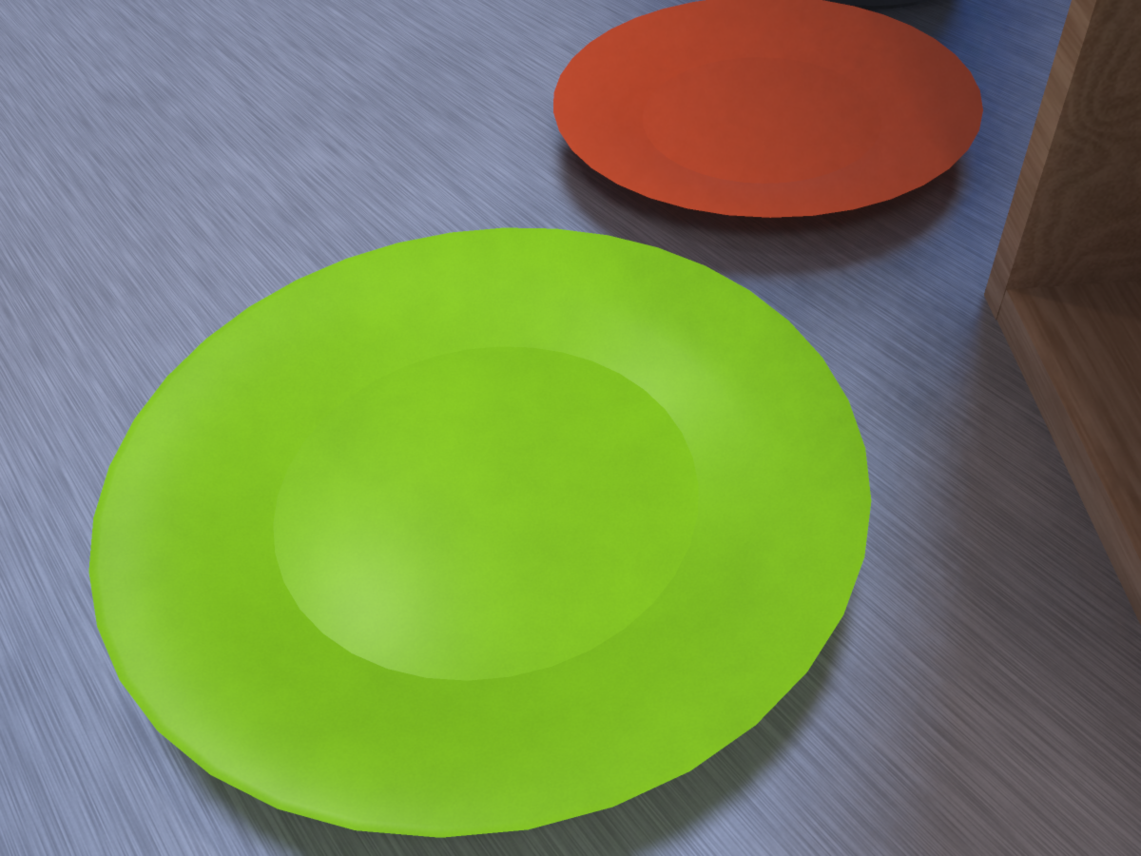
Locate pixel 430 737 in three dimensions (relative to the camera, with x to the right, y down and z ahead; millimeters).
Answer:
(-40, 88, 297)

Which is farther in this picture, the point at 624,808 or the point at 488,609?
the point at 488,609

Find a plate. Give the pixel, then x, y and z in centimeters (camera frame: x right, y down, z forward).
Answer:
[767,107], at (9.9, -16.1, 52.7)

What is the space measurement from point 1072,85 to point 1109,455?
12.2cm

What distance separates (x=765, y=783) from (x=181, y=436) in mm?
232

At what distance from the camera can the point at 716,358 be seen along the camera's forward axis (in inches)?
15.48

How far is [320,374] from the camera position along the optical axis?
1.331ft

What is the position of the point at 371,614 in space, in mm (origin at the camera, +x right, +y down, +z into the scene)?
(-64, 60, 335)

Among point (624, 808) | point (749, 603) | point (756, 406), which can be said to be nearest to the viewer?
point (624, 808)

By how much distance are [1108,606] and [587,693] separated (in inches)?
6.49

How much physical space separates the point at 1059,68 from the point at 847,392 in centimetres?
13.0

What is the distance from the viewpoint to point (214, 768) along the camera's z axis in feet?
0.929

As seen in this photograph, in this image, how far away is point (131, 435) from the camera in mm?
371

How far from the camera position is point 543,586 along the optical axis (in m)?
0.338

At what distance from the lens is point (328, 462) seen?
14.97 inches

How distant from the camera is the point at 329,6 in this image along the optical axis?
64.2cm

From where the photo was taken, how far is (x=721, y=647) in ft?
1.012

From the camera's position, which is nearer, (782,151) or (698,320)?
(698,320)
